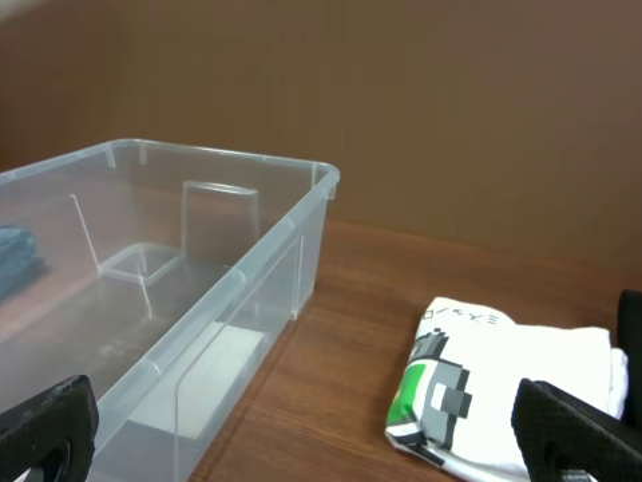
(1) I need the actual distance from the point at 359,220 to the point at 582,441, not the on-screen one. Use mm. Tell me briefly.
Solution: The distance separating the point at 359,220 and the point at 582,441 is roughly 584 millimeters.
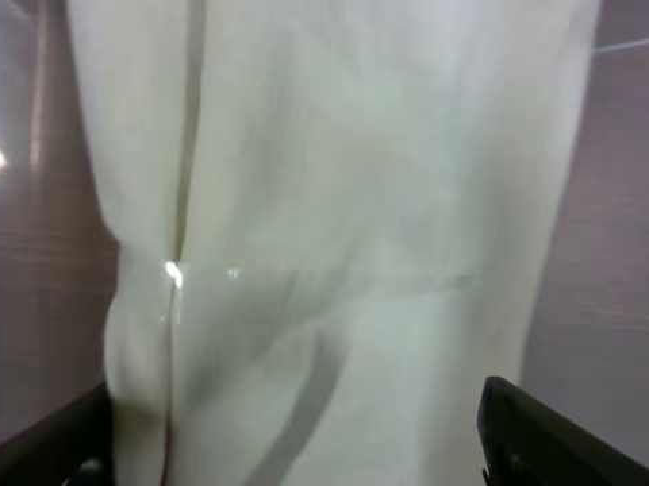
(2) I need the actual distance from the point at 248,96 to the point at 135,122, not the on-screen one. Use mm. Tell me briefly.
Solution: The distance separating the point at 248,96 and the point at 135,122 is roughly 45 millimeters.
